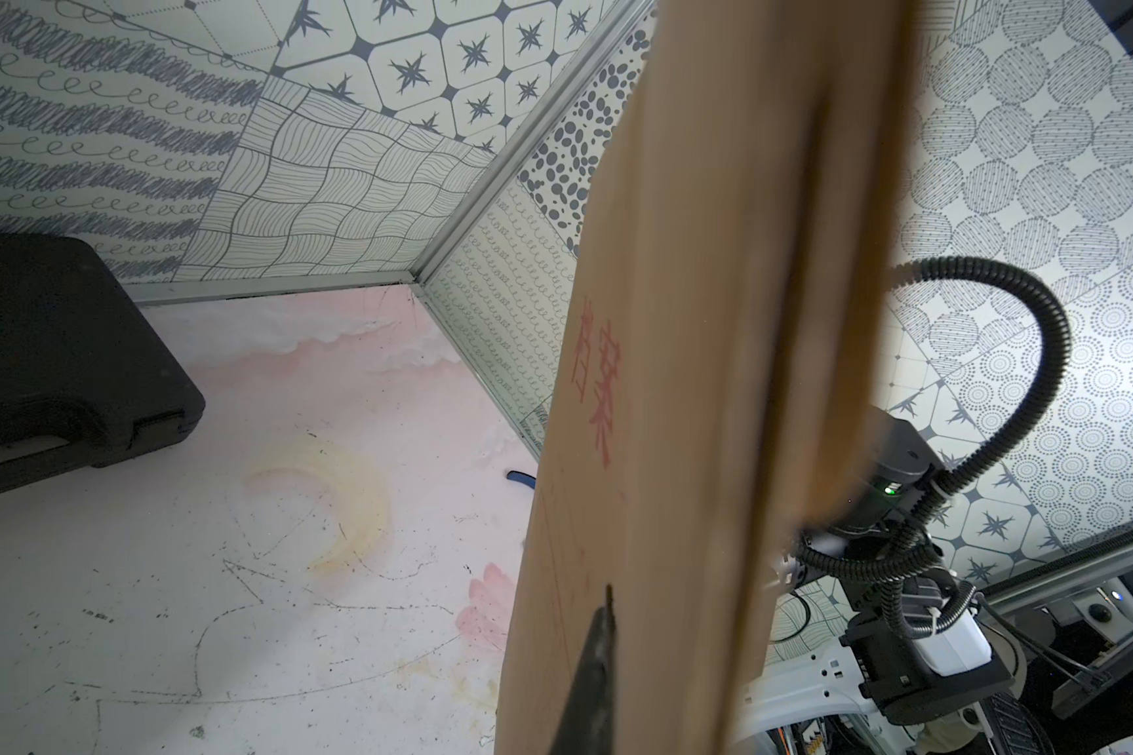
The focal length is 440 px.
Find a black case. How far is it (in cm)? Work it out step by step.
Position in the image: (97, 386)
Edges: (101, 260), (101, 466)
Size in the image = 466 - 260 = 206 px
Actual size: about 17.7 cm
Depth = focal length * actual size / size in the image = 440 * 17.7 / 206 = 37.8 cm
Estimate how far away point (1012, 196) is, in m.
0.57
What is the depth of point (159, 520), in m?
0.38
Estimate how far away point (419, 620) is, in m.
0.50
